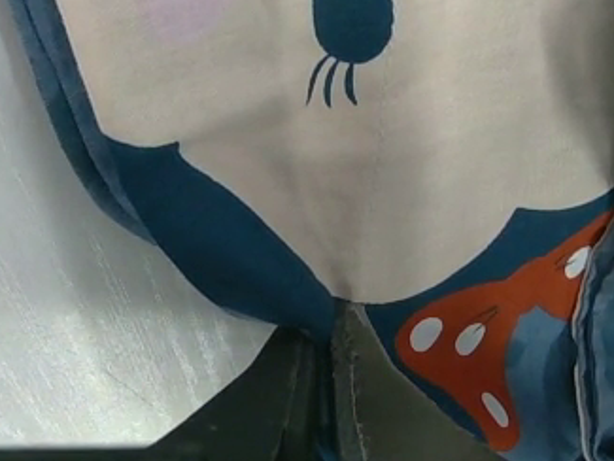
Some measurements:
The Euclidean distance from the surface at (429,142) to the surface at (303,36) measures 3.3 cm.
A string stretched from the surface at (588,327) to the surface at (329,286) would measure 8.6 cm.
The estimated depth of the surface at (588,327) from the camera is 19.0 cm.
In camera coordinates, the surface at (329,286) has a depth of 14.0 cm.
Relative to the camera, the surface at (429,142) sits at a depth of 13.0 cm.
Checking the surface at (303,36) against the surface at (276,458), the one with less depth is the surface at (276,458).
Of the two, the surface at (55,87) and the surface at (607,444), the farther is the surface at (607,444).
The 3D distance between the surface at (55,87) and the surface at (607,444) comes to 19.0 cm.
